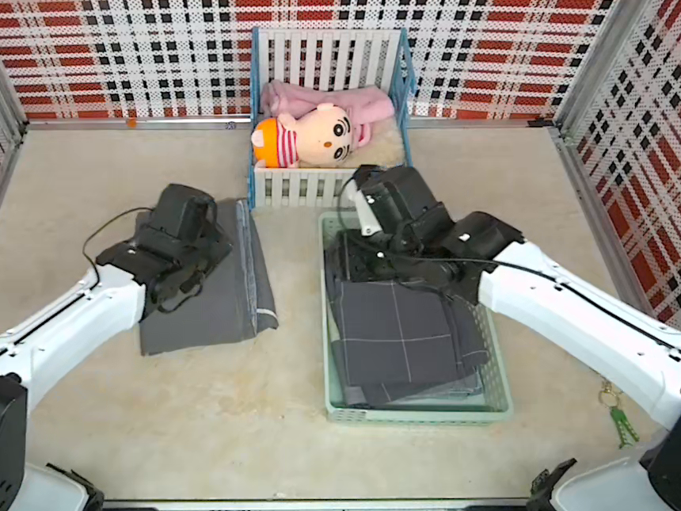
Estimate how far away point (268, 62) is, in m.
1.163
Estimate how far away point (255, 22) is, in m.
1.105
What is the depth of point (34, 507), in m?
0.559
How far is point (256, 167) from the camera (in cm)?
103.0
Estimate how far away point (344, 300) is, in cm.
90.5
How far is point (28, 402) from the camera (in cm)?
43.7
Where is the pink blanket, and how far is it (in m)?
(278, 99), 1.079 m
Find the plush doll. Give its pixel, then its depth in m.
(325, 135), 1.026 m
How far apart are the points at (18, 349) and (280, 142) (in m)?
0.614
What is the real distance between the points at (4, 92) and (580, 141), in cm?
120.6
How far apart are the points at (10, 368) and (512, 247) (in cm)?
45.5
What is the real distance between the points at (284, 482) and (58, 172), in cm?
72.3
